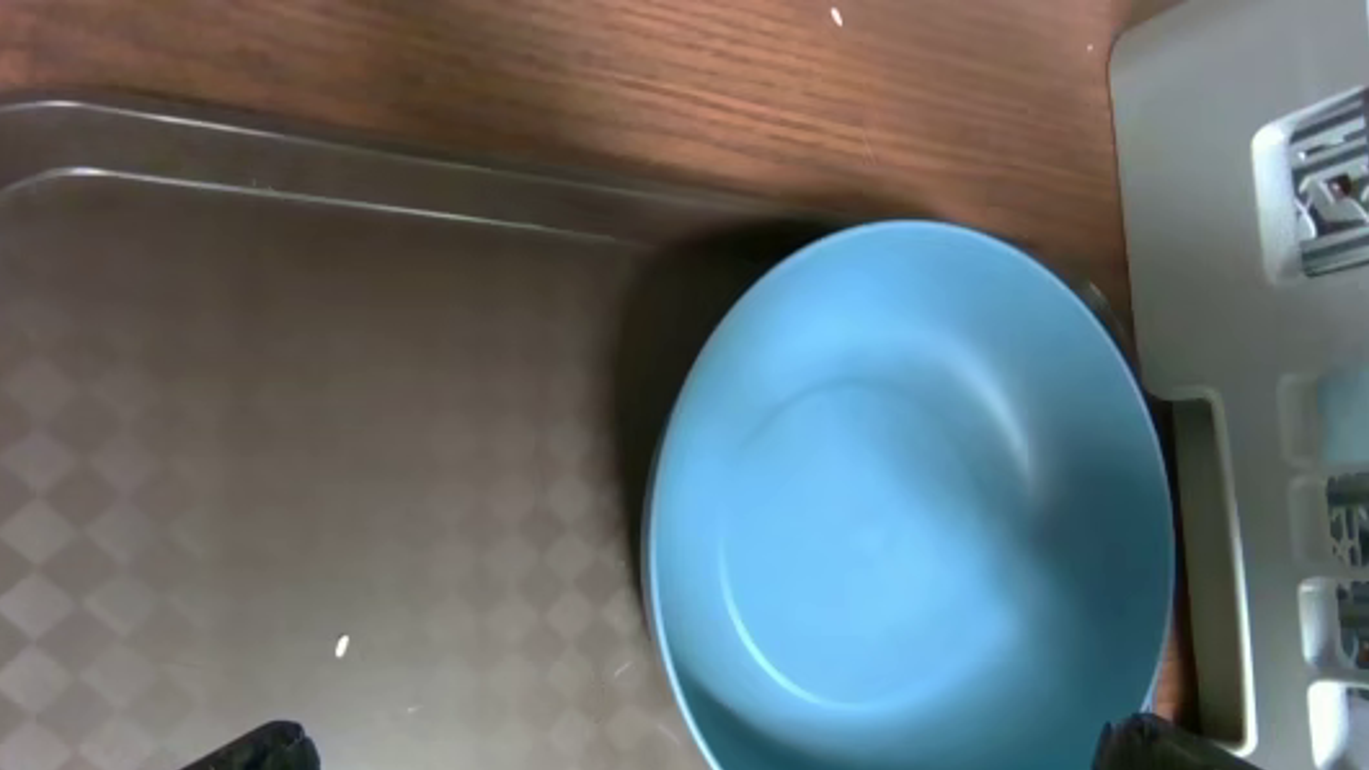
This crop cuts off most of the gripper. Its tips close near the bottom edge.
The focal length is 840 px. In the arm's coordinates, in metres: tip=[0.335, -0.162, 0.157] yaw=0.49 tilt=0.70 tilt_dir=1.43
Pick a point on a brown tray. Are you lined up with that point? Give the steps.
Brown tray: at (280, 363)
Spot straight below the gripper: (449, 629)
Offset right in the picture: about -0.047 m
Offset up in the picture: about 0.073 m
Picture right, in the arm's axes = (cos(yaw), sin(yaw)) = (cos(0.49), sin(0.49)) = (0.882, 0.471)
Picture up, in the arm's axes = (-sin(yaw), cos(yaw)) = (-0.471, 0.882)
Move = offset right * picture right + offset up * picture up = -0.047 * (0.882, 0.471) + 0.073 * (-0.471, 0.882) = (-0.076, 0.042) m
Goal = tip + move = (0.335, -0.162) + (-0.076, 0.042) = (0.259, -0.120) m
Distance to move = sqrt((-0.076)^2 + 0.042^2) = 0.087 m
Lined up (within 0.02 m)? 0.087 >= 0.02, so no
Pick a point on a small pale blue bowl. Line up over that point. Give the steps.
Small pale blue bowl: at (913, 525)
Spot straight below the gripper: (449, 629)
Offset right in the picture: about 0.164 m
Offset up in the picture: about 0.031 m
Picture right, in the arm's axes = (cos(yaw), sin(yaw)) = (cos(0.49), sin(0.49)) = (0.882, 0.471)
Picture up, in the arm's axes = (-sin(yaw), cos(yaw)) = (-0.471, 0.882)
Move = offset right * picture right + offset up * picture up = 0.164 * (0.882, 0.471) + 0.031 * (-0.471, 0.882) = (0.130, 0.105) m
Goal = tip + move = (0.335, -0.162) + (0.130, 0.105) = (0.465, -0.057) m
Distance to move = sqrt(0.130^2 + 0.105^2) = 0.167 m
Already lined up (within 0.02 m)? 0.167 >= 0.02, so no
